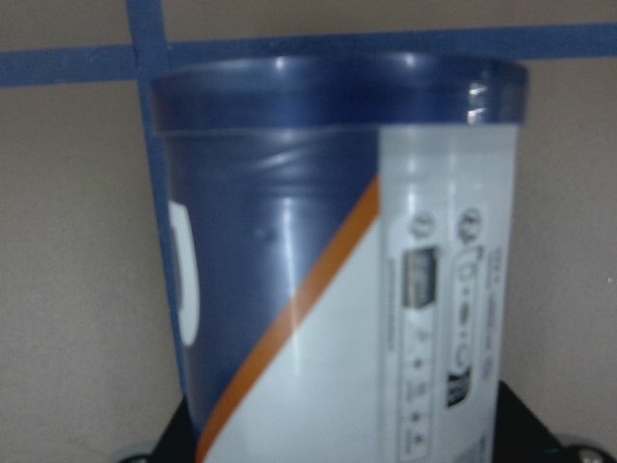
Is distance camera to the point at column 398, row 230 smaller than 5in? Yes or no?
Yes

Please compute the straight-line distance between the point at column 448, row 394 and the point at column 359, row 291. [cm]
2.7cm

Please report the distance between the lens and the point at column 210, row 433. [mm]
83mm

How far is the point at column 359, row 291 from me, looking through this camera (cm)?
7.2cm

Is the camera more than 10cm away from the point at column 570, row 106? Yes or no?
Yes

